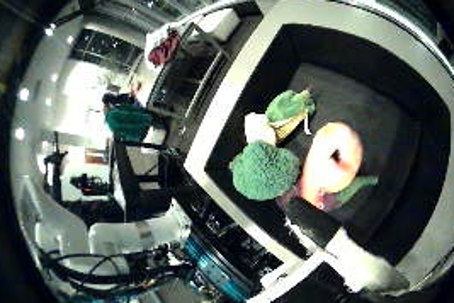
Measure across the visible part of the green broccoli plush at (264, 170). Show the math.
Actual size ≈ 9.7 cm
Opposite edges: (245, 196), (281, 148)
Size in the image = √((281 − 245)² + (196 − 148)²) = 60 px
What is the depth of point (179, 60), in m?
2.111
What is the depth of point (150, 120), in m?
1.652
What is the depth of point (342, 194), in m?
0.192
